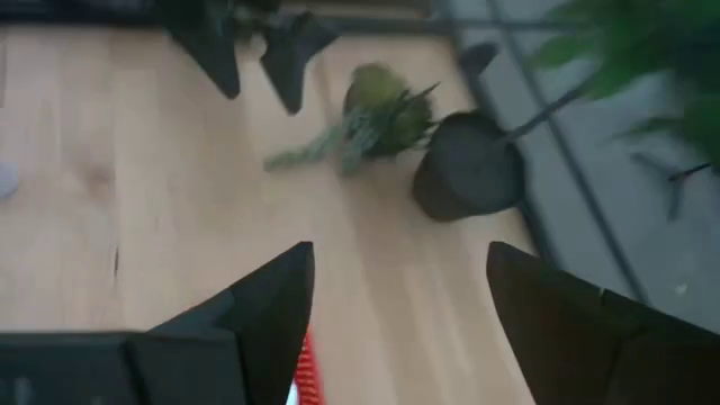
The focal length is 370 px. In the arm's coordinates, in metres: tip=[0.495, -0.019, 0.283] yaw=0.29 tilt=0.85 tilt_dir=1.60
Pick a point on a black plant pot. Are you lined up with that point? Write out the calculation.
Black plant pot: at (468, 183)
Spot straight below the gripper: (289, 343)
Gap right in the picture ≈ 0.167 m
Gap up in the picture ≈ 0.157 m
Picture right, in the arm's axes = (cos(yaw), sin(yaw)) = (cos(0.29), sin(0.29)) = (0.958, 0.286)
Picture up, in the arm's axes = (-sin(yaw), cos(yaw)) = (-0.286, 0.958)
Move = gap right * picture right + gap up * picture up = 0.167 * (0.958, 0.286) + 0.157 * (-0.286, 0.958) = (0.115, 0.198) m
Target = tip + move = (0.495, -0.019) + (0.115, 0.198) = (0.610, 0.179) m
Distance to move = sqrt(0.115^2 + 0.198^2) = 0.229 m
Lined up (within 0.02 m)? 0.229 >= 0.02, so no
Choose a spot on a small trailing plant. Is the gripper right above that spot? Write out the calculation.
Small trailing plant: at (384, 127)
Spot straight below the gripper: (289, 343)
Gap right in the picture ≈ 0.077 m
Gap up in the picture ≈ 0.221 m
Picture right, in the arm's axes = (cos(yaw), sin(yaw)) = (cos(0.29), sin(0.29)) = (0.958, 0.286)
Picture up, in the arm's axes = (-sin(yaw), cos(yaw)) = (-0.286, 0.958)
Move = gap right * picture right + gap up * picture up = 0.077 * (0.958, 0.286) + 0.221 * (-0.286, 0.958) = (0.011, 0.234) m
Target = tip + move = (0.495, -0.019) + (0.011, 0.234) = (0.506, 0.215) m
Distance to move = sqrt(0.011^2 + 0.234^2) = 0.234 m
Lined up (within 0.02 m)? 0.234 >= 0.02, so no
